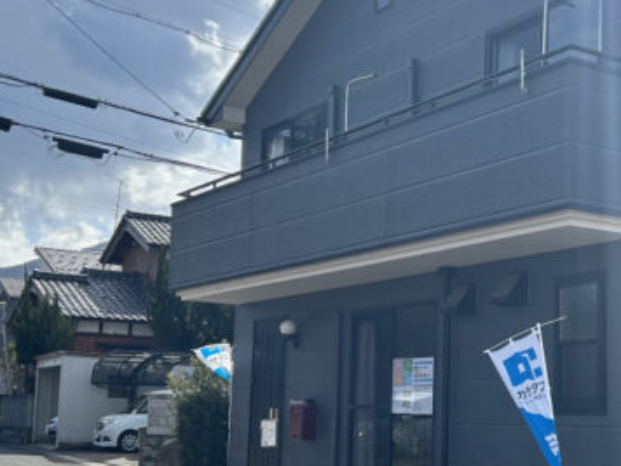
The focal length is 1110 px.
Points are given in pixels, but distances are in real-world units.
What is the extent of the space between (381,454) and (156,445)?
11.9 metres

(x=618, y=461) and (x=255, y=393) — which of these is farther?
(x=255, y=393)

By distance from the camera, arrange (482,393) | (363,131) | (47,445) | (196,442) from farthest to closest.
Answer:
(47,445) > (196,442) > (363,131) > (482,393)

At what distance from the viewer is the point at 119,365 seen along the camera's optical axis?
30090 mm

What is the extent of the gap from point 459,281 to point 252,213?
10.1ft

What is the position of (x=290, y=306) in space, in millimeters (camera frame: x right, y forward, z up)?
(-243, 14004, -920)

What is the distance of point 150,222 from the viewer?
1501 inches

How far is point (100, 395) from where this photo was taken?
99.0 feet

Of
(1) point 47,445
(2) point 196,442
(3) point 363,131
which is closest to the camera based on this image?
(3) point 363,131

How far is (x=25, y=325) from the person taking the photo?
32617 millimetres

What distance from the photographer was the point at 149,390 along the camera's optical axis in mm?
30418

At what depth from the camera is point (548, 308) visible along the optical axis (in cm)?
970

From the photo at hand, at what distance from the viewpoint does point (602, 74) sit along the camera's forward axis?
8.67 meters

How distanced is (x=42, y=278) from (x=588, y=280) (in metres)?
28.6

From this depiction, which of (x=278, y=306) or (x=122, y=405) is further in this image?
(x=122, y=405)

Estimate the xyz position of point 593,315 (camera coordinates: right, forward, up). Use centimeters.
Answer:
(243, 929, -70)

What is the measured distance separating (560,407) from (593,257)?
134 cm

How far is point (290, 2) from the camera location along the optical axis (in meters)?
14.2

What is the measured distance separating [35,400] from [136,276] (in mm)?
7614

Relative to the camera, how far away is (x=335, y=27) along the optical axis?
13.9 meters

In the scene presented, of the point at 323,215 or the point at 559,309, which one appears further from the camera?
the point at 323,215

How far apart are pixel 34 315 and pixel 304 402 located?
826 inches

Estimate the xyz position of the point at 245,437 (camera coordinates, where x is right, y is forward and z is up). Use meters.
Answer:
(-0.86, 14.81, -2.71)
